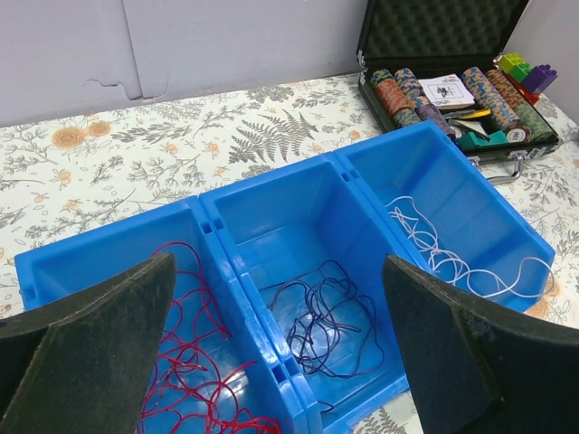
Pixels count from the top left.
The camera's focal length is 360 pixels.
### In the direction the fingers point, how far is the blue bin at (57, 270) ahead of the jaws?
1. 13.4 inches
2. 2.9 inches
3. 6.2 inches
2.

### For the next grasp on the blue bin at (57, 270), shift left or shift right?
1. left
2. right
1.

